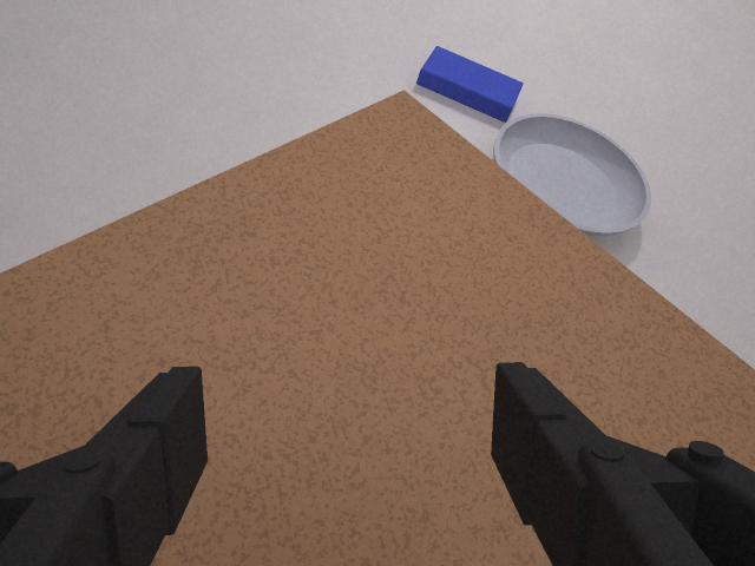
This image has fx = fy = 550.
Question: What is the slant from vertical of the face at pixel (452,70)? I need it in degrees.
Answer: 90

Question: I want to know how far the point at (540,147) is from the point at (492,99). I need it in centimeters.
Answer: 4.2

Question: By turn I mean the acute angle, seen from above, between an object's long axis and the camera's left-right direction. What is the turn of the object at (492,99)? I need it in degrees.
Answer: 22

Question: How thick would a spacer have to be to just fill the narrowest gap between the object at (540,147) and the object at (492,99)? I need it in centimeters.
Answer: 1.2

